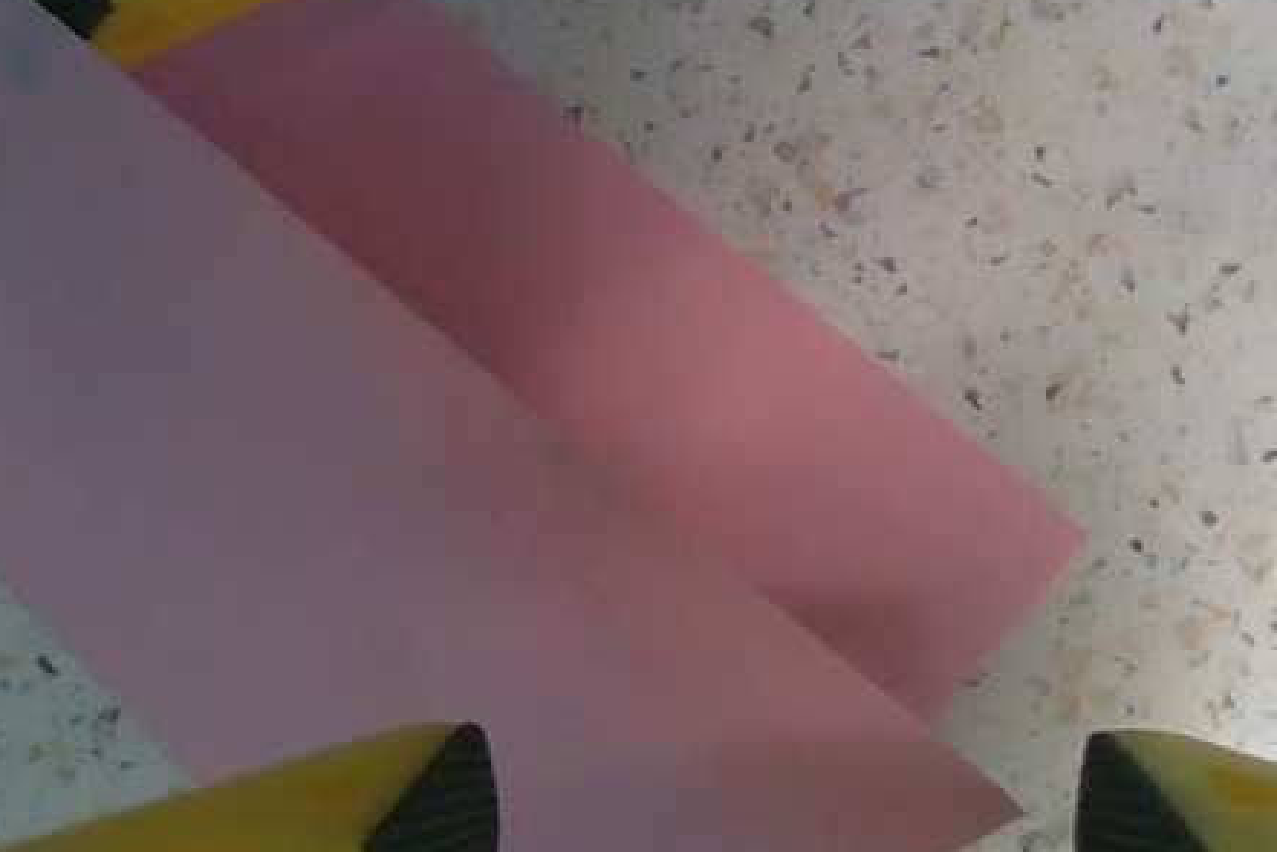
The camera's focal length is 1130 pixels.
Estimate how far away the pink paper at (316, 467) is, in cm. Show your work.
Real span ≈ 6.6 cm
Edges: (125, 700), (430, 330)
Span in the image = √((430 − 125)² + (700 − 330)²) = 480 px
Depth = focal length × real span / span in the image = 1130 × 6.6 / 480 = 15.5 cm
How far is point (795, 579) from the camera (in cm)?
13.5
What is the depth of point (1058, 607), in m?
0.130
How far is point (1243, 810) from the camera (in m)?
0.074
